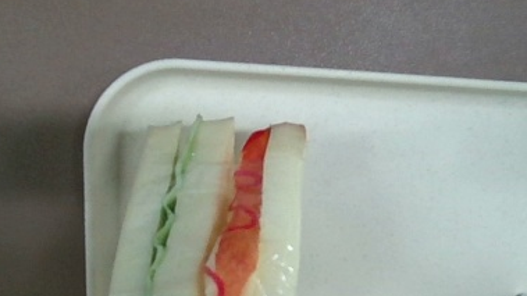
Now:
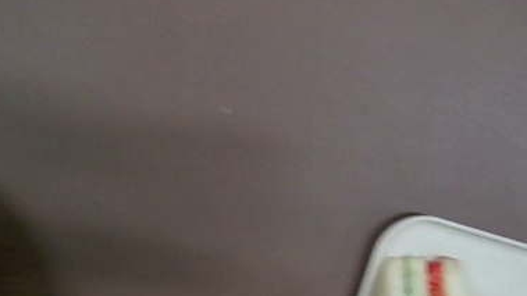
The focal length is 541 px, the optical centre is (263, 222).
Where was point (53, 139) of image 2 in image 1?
out of view
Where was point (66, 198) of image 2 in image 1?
out of view
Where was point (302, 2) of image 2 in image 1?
out of view
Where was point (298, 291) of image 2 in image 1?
[0, 249]
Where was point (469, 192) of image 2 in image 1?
[249, 3]
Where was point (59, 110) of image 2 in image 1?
out of view
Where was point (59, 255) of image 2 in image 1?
out of view
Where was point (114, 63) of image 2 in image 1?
out of view
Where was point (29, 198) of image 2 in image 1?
out of view
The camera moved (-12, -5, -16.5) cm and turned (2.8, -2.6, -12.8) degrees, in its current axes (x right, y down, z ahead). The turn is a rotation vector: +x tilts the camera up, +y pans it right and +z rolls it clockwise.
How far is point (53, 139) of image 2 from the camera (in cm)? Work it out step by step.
In image 1: out of view, so can't triangulate
Estimated depth ≈ 36.8 cm
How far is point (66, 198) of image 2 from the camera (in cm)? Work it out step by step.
In image 1: out of view, so can't triangulate
Estimated depth ≈ 37.4 cm
